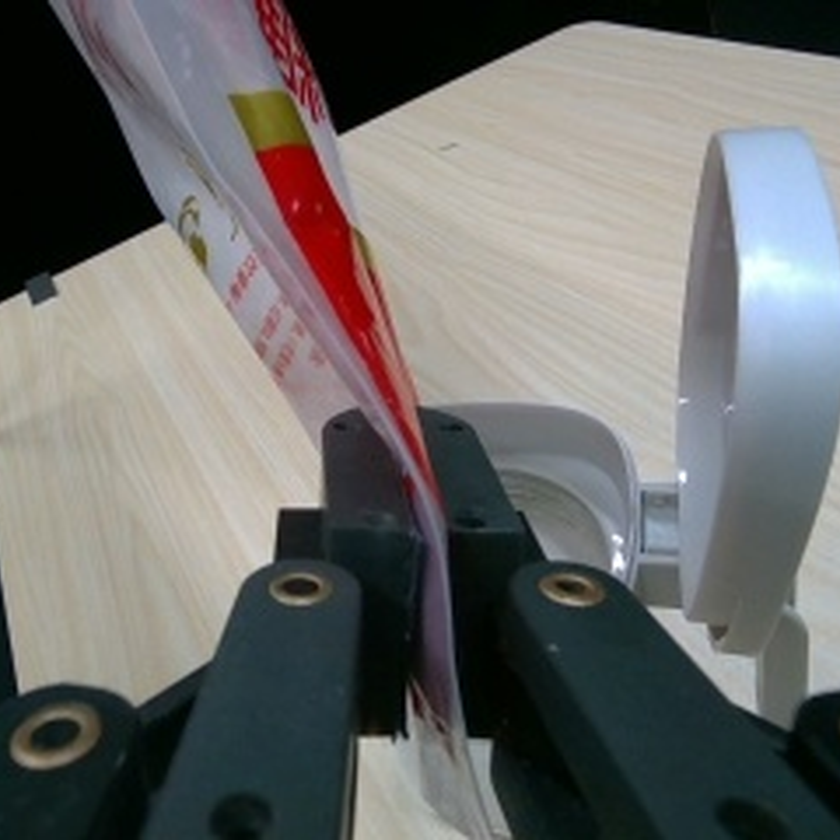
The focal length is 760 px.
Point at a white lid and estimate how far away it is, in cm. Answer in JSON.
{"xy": [764, 337], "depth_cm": 9.5}
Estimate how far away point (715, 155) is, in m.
0.135
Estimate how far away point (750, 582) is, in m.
0.112
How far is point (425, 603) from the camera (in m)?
0.078
